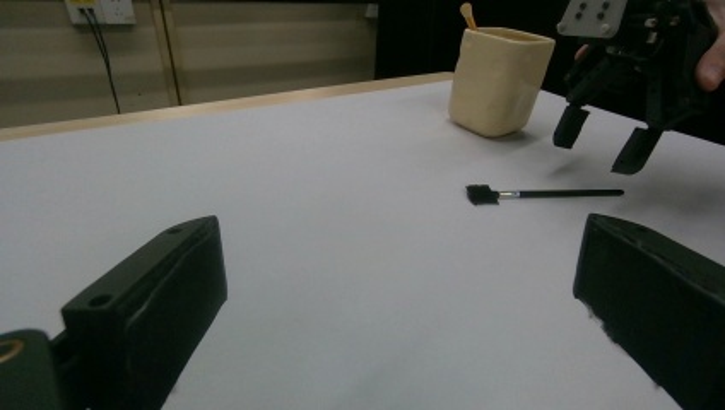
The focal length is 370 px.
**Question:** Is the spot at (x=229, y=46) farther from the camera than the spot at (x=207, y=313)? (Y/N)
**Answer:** Y.

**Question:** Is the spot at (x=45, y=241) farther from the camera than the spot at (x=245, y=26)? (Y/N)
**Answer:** N.

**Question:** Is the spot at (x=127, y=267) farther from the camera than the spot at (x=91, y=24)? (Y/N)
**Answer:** N.

